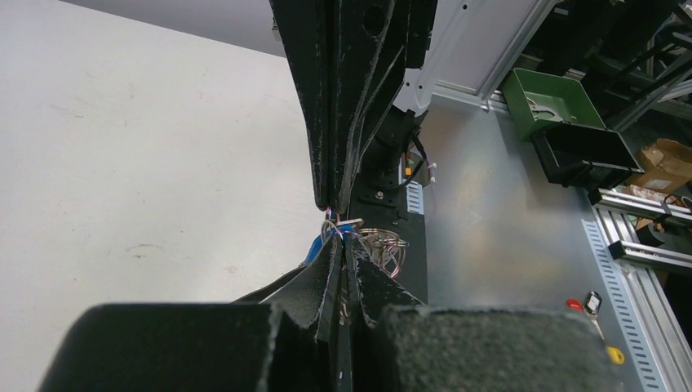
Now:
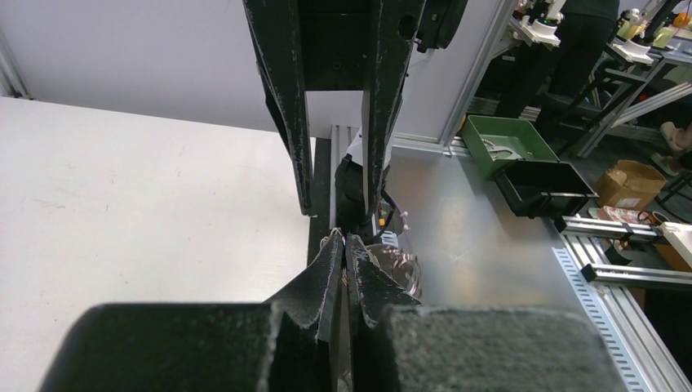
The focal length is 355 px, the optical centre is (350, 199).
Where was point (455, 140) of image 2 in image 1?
[495, 94]
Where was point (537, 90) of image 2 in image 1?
[586, 52]
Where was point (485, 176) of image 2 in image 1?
[523, 136]
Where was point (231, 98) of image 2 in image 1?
[260, 19]
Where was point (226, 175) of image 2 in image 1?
[250, 102]
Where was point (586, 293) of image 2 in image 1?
[610, 270]
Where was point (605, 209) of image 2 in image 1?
[632, 188]
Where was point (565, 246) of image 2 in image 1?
[595, 219]
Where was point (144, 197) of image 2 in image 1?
[164, 116]
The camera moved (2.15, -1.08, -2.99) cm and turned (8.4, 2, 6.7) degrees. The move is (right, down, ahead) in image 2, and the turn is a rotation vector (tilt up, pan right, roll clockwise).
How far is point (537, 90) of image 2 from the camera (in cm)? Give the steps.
Match in image 1: (586, 52)
Lens distortion: small
Without the rotation = (586, 52) rotated by (-8.4, -2, -6.7) degrees = (543, 89)
Shift in x = 543 − 537 = 6 px, too small to triangulate
Estimated depth ≈ 190.2 cm
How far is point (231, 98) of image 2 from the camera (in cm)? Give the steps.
Match in image 1: (260, 19)
Lens distortion: small
Without the rotation = (260, 19) rotated by (-8.4, -2, -6.7) degrees = (236, 90)
Shift in y = 90 − 98 = -8 px, too small to triangulate
Estimated depth ≈ 81.6 cm
